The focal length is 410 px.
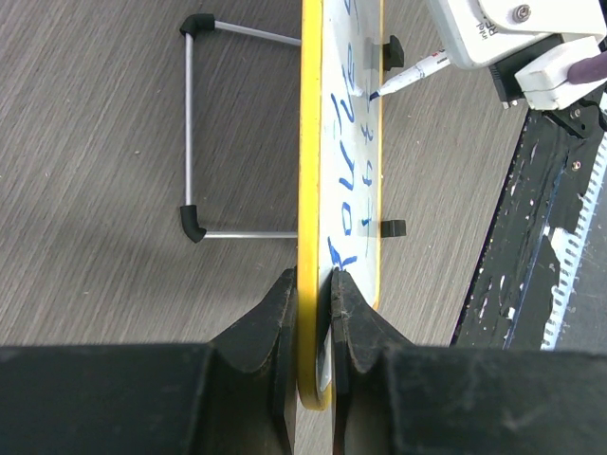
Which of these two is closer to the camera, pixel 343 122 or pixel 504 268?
pixel 343 122

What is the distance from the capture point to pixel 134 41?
10.85 inches

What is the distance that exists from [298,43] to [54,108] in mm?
175

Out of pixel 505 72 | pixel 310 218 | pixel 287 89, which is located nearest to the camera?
pixel 310 218

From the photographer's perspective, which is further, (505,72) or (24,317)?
(24,317)

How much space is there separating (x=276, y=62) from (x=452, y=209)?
0.201 m

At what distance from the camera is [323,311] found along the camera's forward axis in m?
0.124

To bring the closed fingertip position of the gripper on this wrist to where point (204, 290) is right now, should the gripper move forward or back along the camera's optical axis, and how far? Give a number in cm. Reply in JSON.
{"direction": "forward", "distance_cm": 14.2}

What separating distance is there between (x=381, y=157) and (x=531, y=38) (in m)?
0.197

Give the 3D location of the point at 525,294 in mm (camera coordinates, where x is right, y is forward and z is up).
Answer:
(223, 400, -67)

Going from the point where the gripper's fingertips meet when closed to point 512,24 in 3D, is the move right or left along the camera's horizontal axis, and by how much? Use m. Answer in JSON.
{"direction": "right", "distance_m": 0.066}

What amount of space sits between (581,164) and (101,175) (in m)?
0.467

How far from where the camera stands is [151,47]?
279mm

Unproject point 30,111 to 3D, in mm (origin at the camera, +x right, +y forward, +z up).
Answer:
(-166, 254, 71)

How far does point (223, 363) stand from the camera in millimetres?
41

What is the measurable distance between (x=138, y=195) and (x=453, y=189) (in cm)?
26.6

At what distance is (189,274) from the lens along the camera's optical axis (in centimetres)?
28.7

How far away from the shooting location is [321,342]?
4.76 inches

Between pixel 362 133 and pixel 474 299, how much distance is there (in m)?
0.241

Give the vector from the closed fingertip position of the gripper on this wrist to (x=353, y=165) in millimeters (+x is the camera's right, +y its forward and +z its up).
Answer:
(20, 39, 47)

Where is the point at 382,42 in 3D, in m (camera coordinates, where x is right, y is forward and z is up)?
(0.064, 0.326, 0.149)

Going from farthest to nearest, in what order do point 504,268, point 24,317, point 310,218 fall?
1. point 504,268
2. point 24,317
3. point 310,218

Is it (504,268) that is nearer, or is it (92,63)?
(92,63)

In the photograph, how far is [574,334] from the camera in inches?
16.80

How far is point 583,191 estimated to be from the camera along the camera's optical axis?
1.425 ft

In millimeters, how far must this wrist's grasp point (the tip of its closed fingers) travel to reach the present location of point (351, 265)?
39

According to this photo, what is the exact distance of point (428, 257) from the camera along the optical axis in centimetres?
36.1
